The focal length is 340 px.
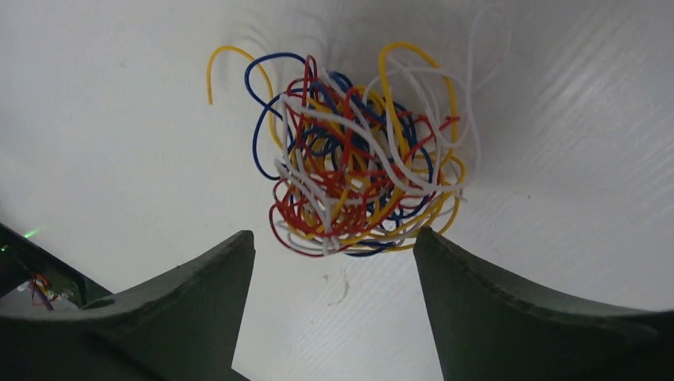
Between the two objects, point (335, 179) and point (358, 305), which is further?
point (358, 305)

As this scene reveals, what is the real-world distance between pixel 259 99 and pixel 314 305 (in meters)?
0.161

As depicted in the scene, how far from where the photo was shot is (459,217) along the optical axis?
17.2cm

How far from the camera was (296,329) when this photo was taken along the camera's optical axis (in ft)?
0.940

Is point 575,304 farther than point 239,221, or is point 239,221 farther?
point 239,221

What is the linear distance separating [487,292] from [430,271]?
49mm

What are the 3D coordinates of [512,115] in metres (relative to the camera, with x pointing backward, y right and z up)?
(-0.137, 0.072, 0.031)

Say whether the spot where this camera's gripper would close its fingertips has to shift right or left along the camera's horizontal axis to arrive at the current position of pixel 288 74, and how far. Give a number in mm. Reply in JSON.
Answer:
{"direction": "left", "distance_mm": 21}

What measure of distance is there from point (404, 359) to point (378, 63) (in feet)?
0.709

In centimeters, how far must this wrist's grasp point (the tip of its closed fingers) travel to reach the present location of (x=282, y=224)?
7.7

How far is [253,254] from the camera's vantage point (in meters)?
0.144

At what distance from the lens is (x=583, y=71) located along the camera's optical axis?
0.396ft

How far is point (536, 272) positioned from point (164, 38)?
228mm

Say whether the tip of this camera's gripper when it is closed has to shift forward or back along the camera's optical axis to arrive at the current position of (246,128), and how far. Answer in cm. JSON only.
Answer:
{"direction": "forward", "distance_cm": 4.1}

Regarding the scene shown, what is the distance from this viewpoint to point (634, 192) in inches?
5.36

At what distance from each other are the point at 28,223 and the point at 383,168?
43.9cm

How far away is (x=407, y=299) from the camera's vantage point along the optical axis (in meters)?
0.219

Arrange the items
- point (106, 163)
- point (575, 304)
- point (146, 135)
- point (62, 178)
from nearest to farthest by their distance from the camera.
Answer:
point (575, 304)
point (146, 135)
point (106, 163)
point (62, 178)

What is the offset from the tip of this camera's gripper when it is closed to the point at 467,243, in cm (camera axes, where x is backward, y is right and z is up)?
(-2.9, 7.2, -1.0)

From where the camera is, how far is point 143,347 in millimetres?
64

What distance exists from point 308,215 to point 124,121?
0.529 ft

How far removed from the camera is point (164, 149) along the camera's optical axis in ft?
0.734

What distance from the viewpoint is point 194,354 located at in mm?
86

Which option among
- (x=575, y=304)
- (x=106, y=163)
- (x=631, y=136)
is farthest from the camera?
(x=106, y=163)

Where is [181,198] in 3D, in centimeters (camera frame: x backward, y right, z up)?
(-24.6, -11.1, -0.6)

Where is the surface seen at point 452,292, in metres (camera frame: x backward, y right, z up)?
(-0.102, 0.036, -0.031)

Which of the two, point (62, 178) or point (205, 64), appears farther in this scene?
point (62, 178)
